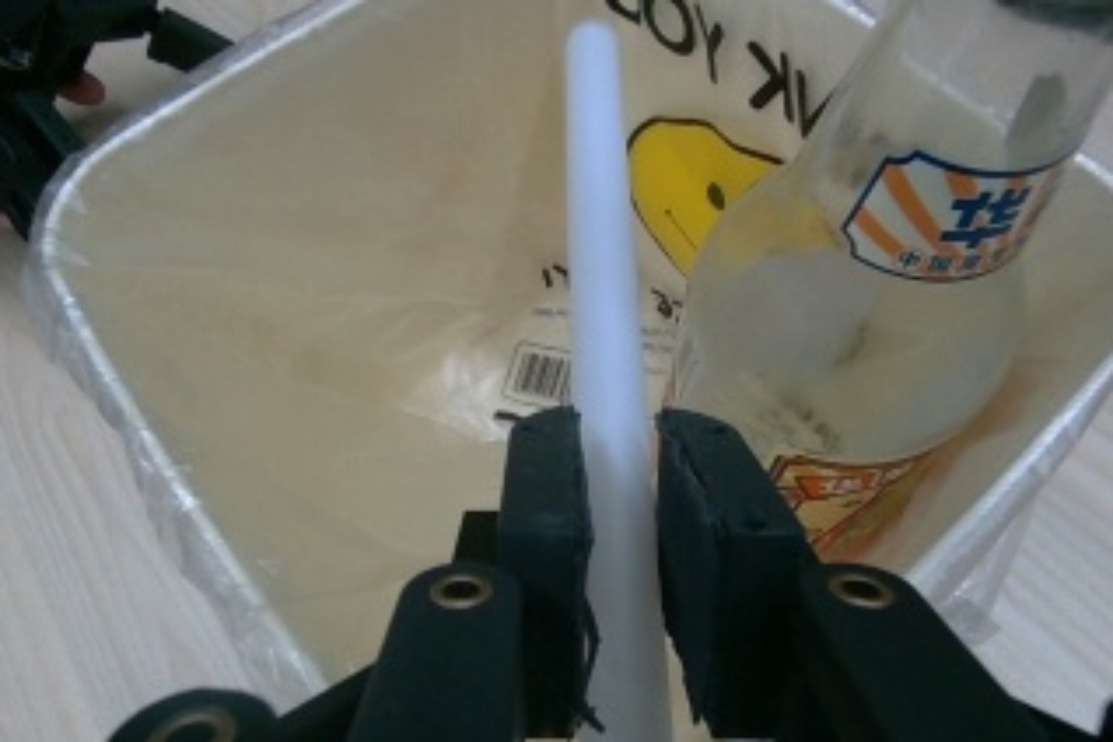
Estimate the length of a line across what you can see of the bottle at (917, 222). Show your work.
Real size ≈ 4.5 cm
Edge pixels: (810, 138), (1025, 307)
Size in pixels = √((1025 − 810)² + (307 − 138)²) = 273 px
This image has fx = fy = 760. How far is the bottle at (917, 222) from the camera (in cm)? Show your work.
Depth = focal length × real size / size in pixels = 760 × 4.5 / 273 = 12.5 cm
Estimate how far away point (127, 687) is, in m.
0.245
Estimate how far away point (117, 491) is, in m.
0.276
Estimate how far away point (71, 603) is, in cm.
25.8
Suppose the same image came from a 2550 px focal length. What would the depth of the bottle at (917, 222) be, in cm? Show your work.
Depth = focal length × real size / size in pixels = 2550 × 4.5 / 273 = 42.0 cm
